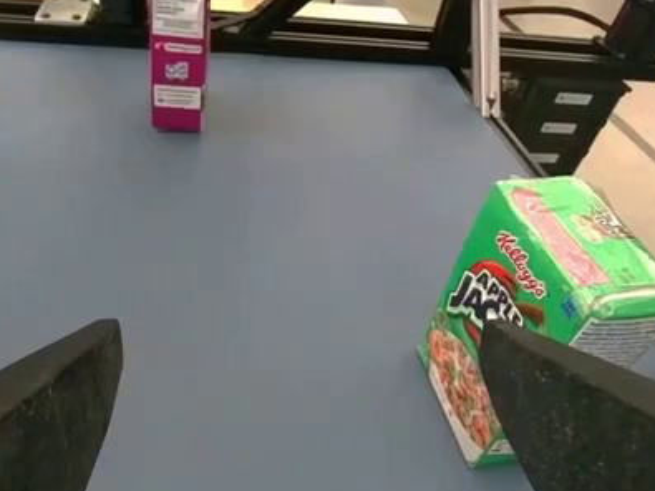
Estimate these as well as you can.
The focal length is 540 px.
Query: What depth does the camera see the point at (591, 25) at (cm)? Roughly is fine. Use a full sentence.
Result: The z-distance from the camera to the point at (591, 25) is 76 centimeters.
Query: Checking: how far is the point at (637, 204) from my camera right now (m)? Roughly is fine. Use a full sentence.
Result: The point at (637, 204) sits 2.23 meters from the camera.
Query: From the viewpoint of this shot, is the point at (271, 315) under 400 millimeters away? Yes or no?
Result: yes
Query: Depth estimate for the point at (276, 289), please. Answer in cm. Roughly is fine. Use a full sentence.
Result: The point at (276, 289) appears at a camera distance of 33 centimeters.
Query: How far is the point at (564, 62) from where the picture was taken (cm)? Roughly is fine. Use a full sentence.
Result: Looking through the camera, the point at (564, 62) is about 67 centimeters away.
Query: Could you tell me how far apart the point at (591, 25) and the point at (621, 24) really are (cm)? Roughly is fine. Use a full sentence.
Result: The Euclidean distance from the point at (591, 25) to the point at (621, 24) measures 7 centimeters.
